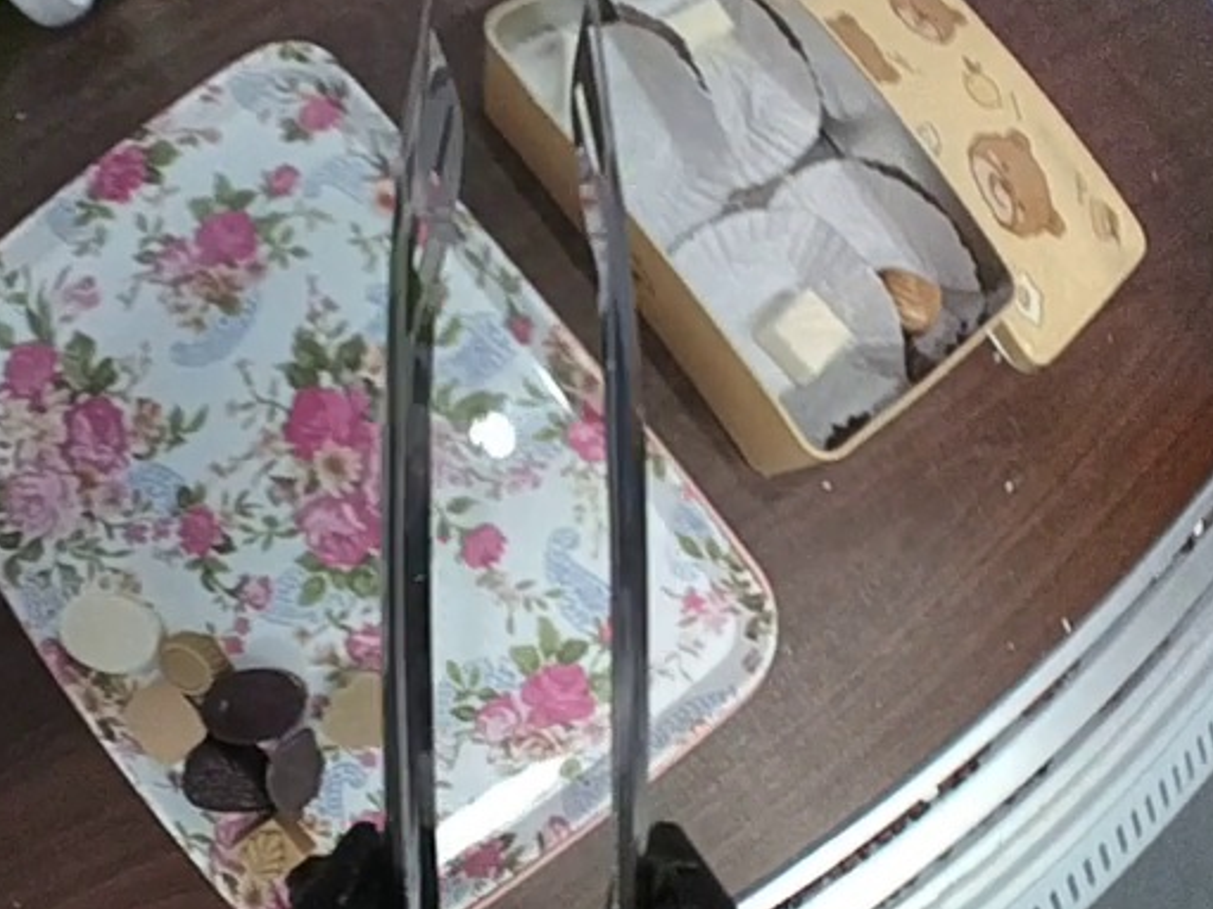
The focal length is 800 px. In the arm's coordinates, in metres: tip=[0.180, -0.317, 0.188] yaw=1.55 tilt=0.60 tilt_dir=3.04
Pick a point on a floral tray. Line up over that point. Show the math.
Floral tray: at (143, 385)
Going straight down, the gripper lands at: (482, 691)
Error right in the picture: about -0.124 m
Error up in the picture: about 0.103 m
Picture right, in the arm's axes = (cos(yaw), sin(yaw)) = (cos(1.55), sin(1.55)) = (0.021, 1.000)
Picture up, in the arm's axes = (-sin(yaw), cos(yaw)) = (-1.000, 0.021)
Move = error right * picture right + error up * picture up = -0.124 * (0.021, 1.000) + 0.103 * (-1.000, 0.021) = (-0.106, -0.122) m
Goal = tip + move = (0.180, -0.317) + (-0.106, -0.122) = (0.074, -0.439) m
Distance to move = sqrt((-0.106)^2 + (-0.122)^2) = 0.162 m
Already lined up (within 0.02 m)? 0.162 >= 0.02, so no
